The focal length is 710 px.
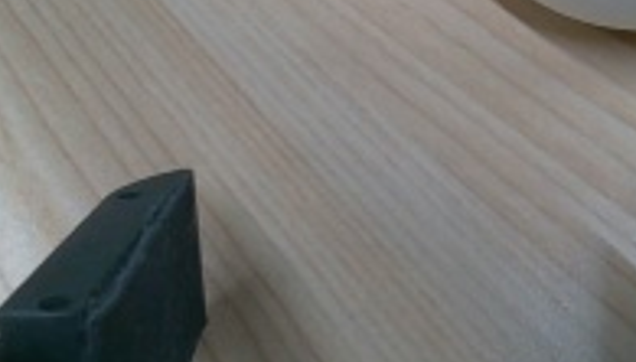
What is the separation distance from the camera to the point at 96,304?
64 mm

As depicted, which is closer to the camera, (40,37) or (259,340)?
(259,340)

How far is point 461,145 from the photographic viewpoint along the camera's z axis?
0.119m

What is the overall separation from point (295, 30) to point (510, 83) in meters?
0.041

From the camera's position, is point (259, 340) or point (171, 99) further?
point (171, 99)

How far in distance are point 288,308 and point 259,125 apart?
0.033 m

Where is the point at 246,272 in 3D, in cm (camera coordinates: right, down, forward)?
(-1.1, 1.4, 11.0)

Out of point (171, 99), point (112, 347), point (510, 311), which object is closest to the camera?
point (112, 347)

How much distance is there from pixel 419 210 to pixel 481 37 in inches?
1.50

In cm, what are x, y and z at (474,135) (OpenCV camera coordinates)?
(2.7, -0.8, 11.9)

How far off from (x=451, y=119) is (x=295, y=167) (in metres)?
0.028

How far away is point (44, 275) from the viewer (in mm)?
69

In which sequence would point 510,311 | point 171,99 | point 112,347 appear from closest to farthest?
1. point 112,347
2. point 510,311
3. point 171,99

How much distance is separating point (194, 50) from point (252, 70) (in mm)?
12

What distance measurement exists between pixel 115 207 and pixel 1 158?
0.164 ft

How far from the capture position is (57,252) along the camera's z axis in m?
0.073

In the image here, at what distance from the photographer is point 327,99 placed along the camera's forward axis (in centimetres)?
12.5

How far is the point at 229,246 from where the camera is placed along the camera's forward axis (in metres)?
0.113

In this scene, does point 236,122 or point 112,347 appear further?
point 236,122

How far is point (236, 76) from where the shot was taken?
5.06 inches

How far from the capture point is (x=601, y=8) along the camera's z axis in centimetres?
11.5

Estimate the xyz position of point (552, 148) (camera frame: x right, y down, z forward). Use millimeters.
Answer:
(40, -6, 117)

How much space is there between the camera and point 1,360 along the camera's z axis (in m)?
0.064
